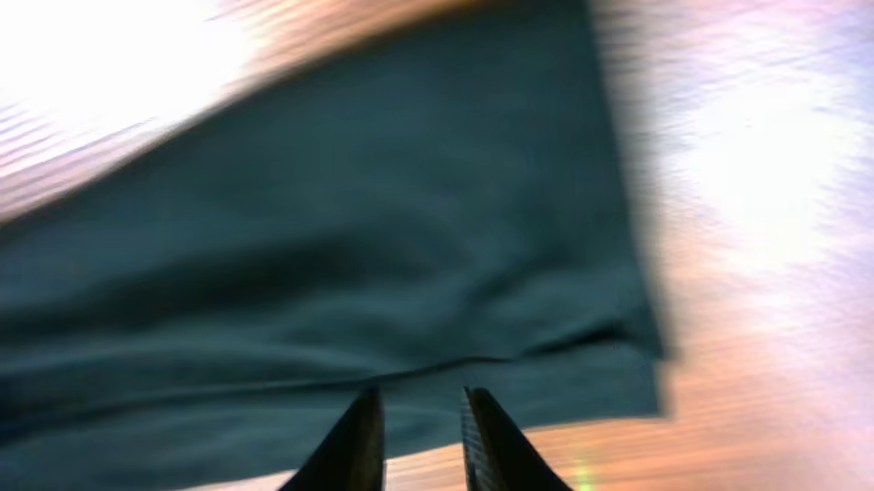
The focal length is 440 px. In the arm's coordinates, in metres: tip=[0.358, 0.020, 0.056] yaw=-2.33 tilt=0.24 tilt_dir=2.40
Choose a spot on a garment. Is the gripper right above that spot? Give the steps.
Garment: at (365, 237)
Going straight down, the gripper lands at: (433, 230)
Gap right in the picture ≈ -0.023 m
Gap up in the picture ≈ -0.002 m
Picture right, in the arm's axes = (cos(yaw), sin(yaw)) = (cos(-2.33), sin(-2.33)) = (-0.688, -0.725)
Picture up, in the arm's axes = (-sin(yaw), cos(yaw)) = (0.725, -0.688)
Move = gap right × picture right + gap up × picture up = -0.023 × (-0.688, -0.725) + (-0.002) × (0.725, -0.688) = (0.014, 0.018) m
Goal = tip + move = (0.358, 0.020) + (0.014, 0.018) = (0.372, 0.038) m
Distance to move = √(0.014² + 0.018²) = 0.023 m
Lined up (within 0.02 m)? 0.023 ≥ 0.02, so no
